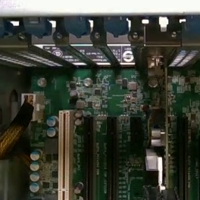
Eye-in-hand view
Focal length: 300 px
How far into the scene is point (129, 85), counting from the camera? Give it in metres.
Its depth is about 0.267 metres.
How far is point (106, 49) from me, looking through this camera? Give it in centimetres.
18.0 centimetres, roughly.
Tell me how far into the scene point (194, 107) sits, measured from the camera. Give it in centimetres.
Maybe 25.9 centimetres.
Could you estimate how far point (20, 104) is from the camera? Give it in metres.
Somewhere near 0.273 metres.
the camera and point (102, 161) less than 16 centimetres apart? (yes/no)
No
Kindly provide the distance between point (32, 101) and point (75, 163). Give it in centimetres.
It comes to 6.7 centimetres.
